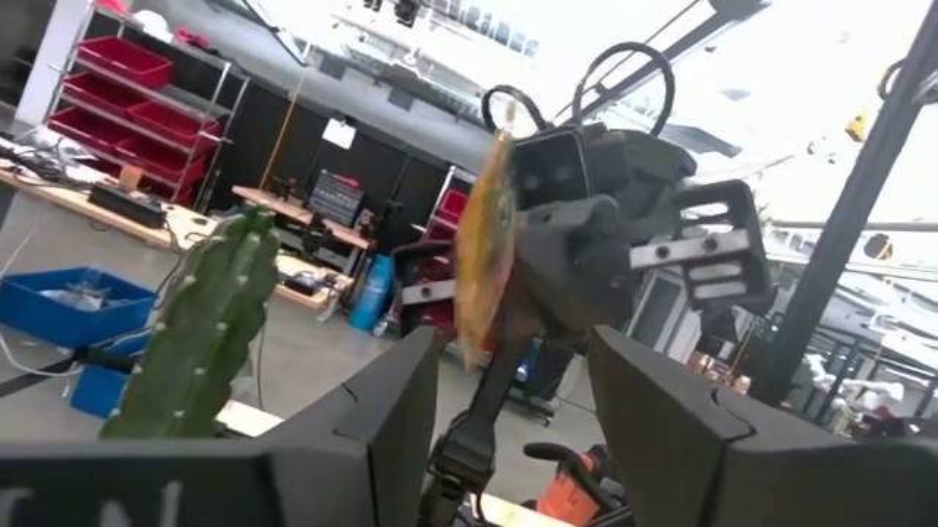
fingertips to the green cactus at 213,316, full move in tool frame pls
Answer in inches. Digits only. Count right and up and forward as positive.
(-6.8, -2.9, 6.7)
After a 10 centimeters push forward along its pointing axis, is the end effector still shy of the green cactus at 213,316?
yep
